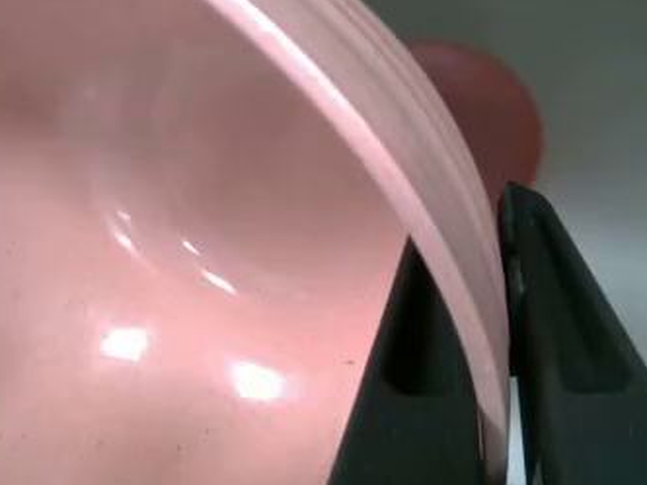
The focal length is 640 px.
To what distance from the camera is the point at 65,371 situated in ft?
0.54

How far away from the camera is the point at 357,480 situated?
0.07 meters

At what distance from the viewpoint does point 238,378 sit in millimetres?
167

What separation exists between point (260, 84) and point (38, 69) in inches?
1.86

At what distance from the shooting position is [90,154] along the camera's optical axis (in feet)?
0.53

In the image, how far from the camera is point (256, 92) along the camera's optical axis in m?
0.14

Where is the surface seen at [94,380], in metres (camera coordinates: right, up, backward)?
(-0.054, -0.033, -0.166)

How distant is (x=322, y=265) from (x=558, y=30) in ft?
0.90

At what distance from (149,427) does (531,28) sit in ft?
1.01

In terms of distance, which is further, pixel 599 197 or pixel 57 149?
pixel 599 197

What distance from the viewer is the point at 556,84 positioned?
1.103 ft

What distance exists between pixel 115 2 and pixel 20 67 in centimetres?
2.8

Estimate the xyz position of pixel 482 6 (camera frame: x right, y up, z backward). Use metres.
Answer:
(0.098, 0.148, -0.381)

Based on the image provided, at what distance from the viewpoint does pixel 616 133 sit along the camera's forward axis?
1.017 feet

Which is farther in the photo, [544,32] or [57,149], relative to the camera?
[544,32]

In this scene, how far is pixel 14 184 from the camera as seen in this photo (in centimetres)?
16.0

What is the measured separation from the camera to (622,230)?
11.23 inches

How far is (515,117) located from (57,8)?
0.24 m

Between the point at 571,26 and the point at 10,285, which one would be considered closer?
the point at 10,285

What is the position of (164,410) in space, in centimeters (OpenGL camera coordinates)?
(-3.8, -4.1, -16.7)
